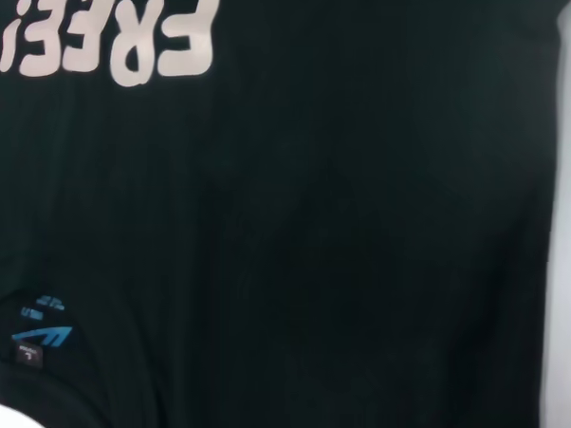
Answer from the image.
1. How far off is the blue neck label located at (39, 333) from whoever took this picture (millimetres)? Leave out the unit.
319
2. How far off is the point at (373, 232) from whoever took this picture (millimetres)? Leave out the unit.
233
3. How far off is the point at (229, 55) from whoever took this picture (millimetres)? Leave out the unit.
286
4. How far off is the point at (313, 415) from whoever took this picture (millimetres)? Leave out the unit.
232
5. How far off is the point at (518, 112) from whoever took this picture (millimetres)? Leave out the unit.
212
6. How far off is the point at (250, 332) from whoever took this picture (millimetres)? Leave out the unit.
253
